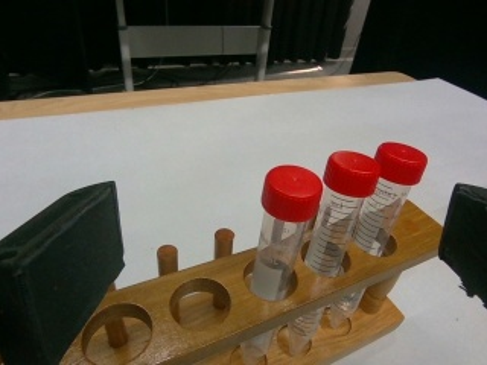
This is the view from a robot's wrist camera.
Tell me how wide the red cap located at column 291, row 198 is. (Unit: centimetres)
1.9cm
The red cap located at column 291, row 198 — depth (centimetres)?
10.7cm
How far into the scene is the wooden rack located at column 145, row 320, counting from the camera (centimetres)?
12.2cm
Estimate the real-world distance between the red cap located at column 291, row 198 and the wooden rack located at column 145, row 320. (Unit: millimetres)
71mm
